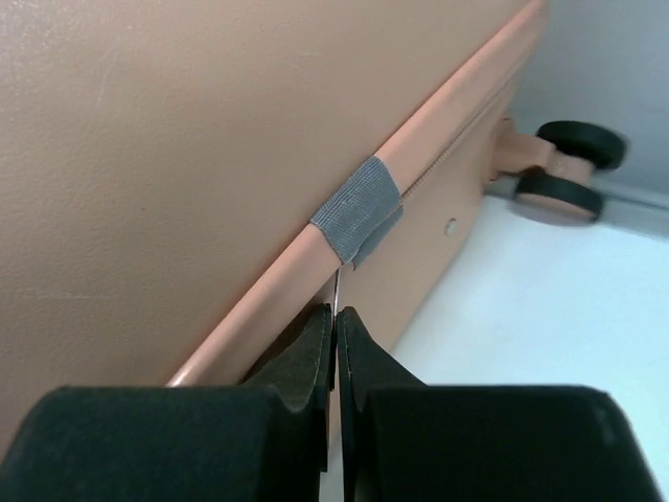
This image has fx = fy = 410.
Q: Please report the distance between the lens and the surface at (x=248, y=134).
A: roughly 10.0cm
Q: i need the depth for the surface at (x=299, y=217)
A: roughly 12.0cm
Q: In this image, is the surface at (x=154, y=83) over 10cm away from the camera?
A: no
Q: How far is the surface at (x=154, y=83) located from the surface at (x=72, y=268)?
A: roughly 4.1cm
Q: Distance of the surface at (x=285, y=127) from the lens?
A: roughly 10.7cm
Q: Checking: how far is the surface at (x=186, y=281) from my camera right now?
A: roughly 9.9cm
